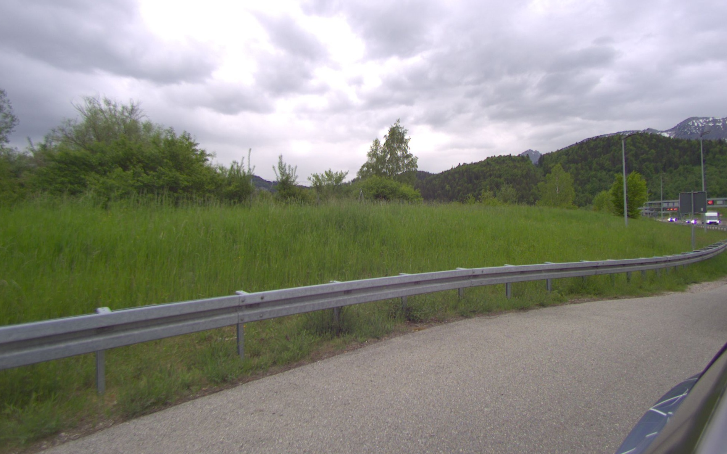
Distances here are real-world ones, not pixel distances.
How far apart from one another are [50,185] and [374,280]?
387 inches

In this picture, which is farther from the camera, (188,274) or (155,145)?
(155,145)

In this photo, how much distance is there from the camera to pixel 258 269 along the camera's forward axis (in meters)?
7.10

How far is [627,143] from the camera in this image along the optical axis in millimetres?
24382

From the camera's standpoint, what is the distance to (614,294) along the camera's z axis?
8411 mm

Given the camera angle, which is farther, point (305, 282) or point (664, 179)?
point (664, 179)

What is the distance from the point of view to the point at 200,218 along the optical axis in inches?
325

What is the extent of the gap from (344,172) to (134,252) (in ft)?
44.3

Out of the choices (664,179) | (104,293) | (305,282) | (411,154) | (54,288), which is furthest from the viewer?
(664,179)

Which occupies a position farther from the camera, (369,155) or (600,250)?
(369,155)

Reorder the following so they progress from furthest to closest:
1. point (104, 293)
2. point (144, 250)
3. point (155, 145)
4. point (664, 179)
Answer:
point (664, 179)
point (155, 145)
point (144, 250)
point (104, 293)

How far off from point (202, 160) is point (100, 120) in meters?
3.29

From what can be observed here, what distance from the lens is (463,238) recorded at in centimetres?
1136

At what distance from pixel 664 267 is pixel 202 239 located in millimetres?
13483

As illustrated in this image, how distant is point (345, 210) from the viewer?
10.5 meters

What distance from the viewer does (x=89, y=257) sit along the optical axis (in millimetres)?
5662

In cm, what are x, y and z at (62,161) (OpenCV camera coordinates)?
(-874, -182, 1085)

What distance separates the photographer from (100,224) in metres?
6.86

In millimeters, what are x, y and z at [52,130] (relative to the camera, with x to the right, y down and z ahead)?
(-11022, -3300, 13221)

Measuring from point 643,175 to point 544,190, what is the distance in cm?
1471

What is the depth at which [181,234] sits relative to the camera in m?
7.16

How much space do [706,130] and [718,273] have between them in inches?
1461

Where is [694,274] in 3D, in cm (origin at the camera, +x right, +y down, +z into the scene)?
(937, 128, 1088)
